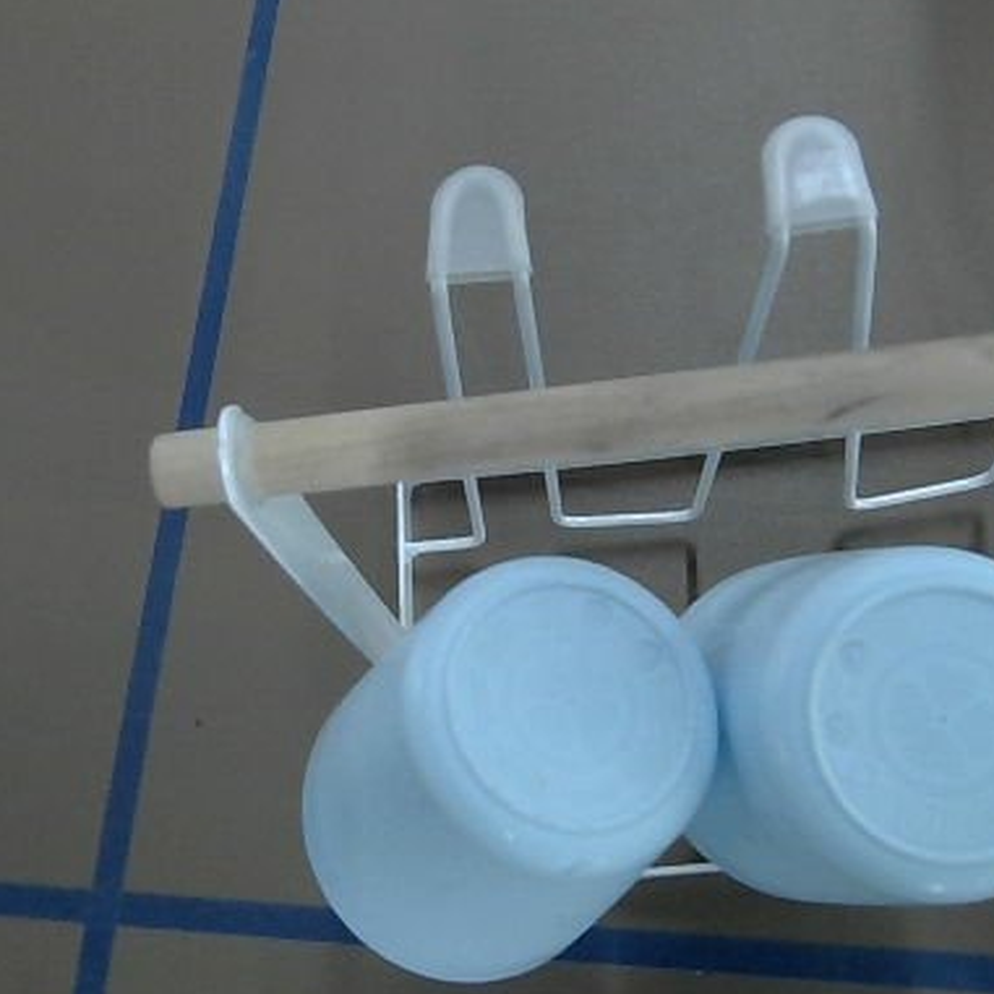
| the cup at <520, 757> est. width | 57 millimeters. |
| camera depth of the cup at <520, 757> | 198 millimeters. |
